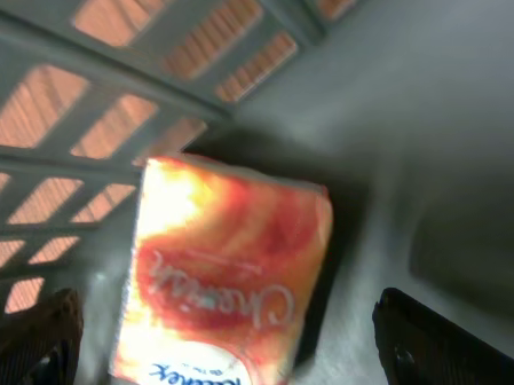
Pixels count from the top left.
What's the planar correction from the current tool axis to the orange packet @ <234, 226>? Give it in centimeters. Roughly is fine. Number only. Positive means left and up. (0, 2)
